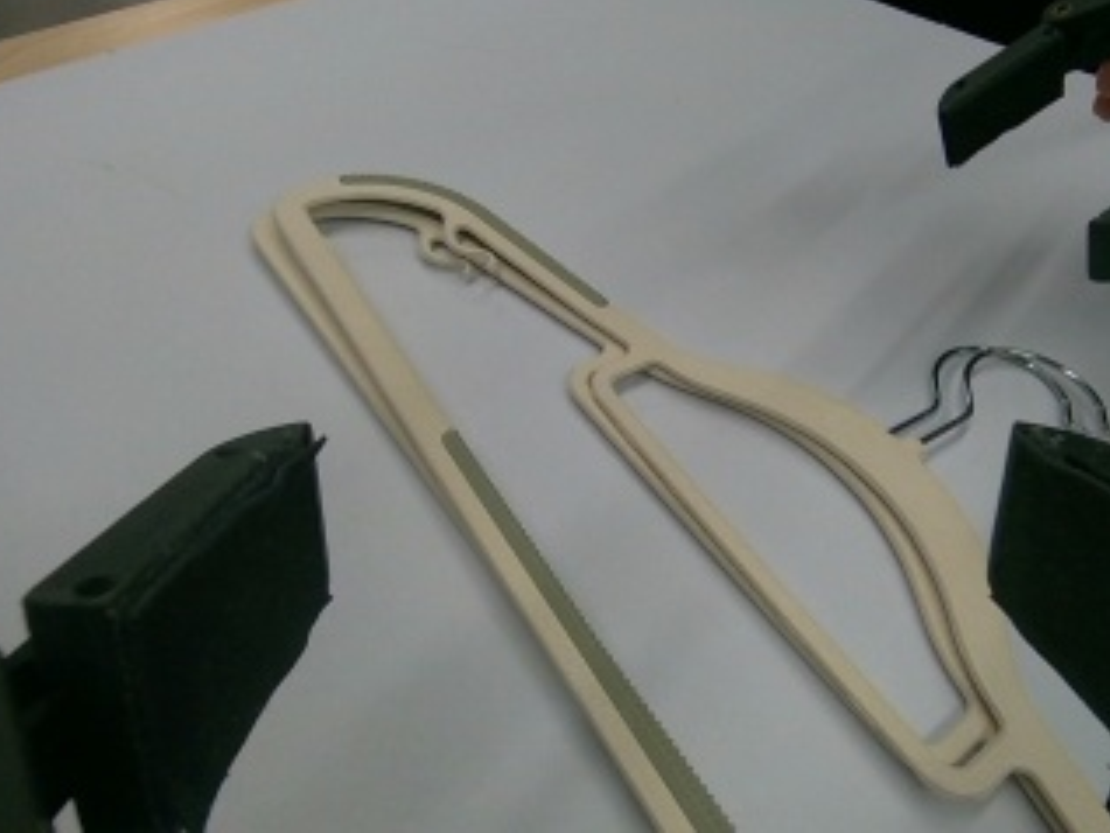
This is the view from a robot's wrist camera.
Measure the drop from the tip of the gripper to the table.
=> About 10 cm.
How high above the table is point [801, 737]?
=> About 0 cm.
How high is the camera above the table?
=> About 19 cm.
